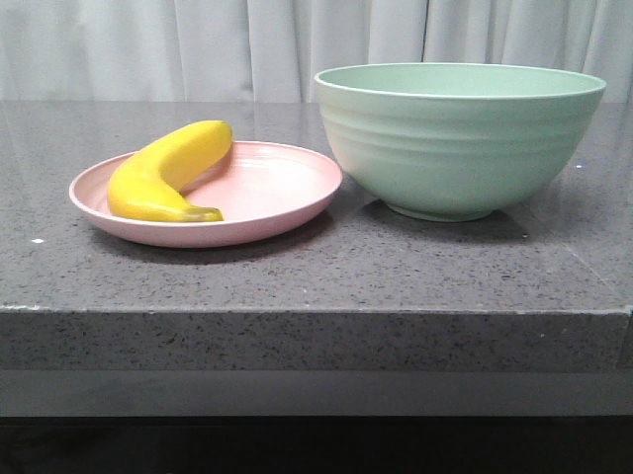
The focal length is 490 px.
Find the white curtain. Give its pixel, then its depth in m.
(50, 49), 0.805 m
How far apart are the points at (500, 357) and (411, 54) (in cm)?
65.6
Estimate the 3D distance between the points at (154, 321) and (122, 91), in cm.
70.1
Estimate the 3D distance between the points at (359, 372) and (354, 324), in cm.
5.3
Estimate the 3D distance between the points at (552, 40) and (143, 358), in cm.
82.1
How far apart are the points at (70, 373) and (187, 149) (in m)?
0.182
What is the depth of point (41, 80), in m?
0.828
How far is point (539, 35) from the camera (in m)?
0.787
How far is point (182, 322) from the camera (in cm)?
25.2
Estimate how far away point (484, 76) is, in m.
0.432
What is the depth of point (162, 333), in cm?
25.5
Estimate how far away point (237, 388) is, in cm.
29.3
